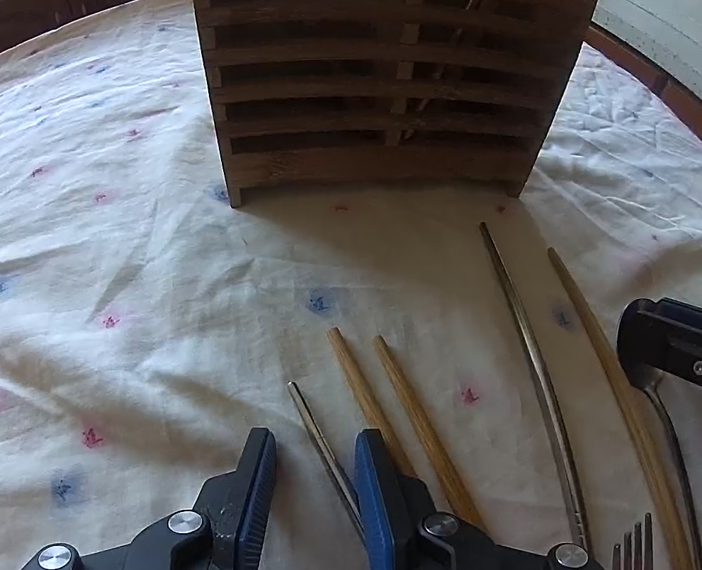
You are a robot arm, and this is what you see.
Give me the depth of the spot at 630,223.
In this image, the depth of the spot at 630,223 is roughly 8.1 in.
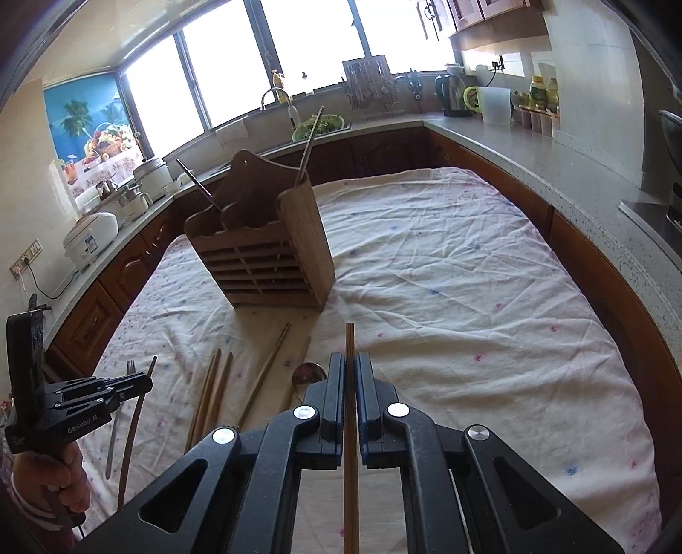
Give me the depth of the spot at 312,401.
In this image, the depth of the spot at 312,401 is roughly 3.4 in.
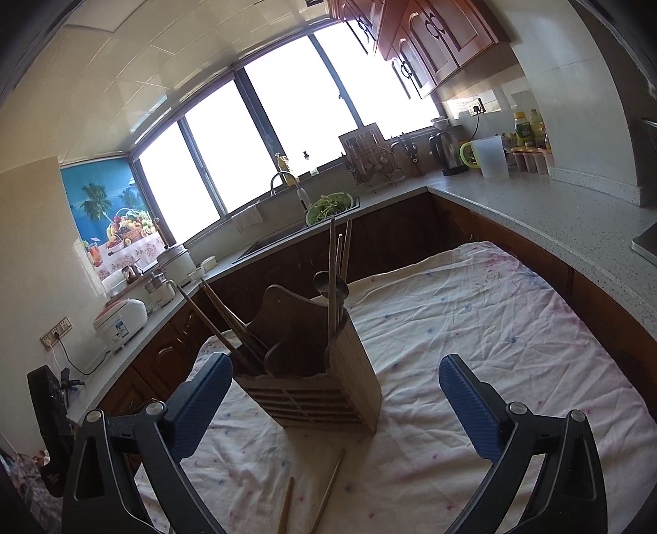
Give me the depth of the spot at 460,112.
In this image, the depth of the spot at 460,112 is roughly 50.0 in.
